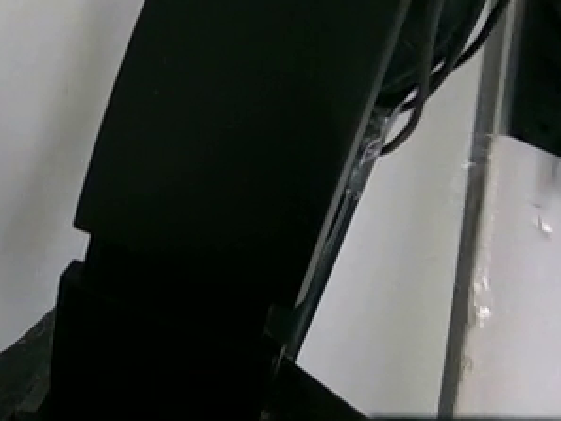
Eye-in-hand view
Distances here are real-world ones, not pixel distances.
### Now find how far pixel <414, 336> is from pixel <91, 114>. Roughly is fine.
19 centimetres

### does the camera sit more than 64 centimetres from pixel <91, 114>
no

### What's the distance to pixel <546, 189> from the camera position? Roughly is fine.
43 centimetres

### What's the distance from my viewpoint to pixel <414, 336>? Roughly is fine.
38 centimetres

### the depth at pixel <29, 144>? Roughly is fine.
31 centimetres

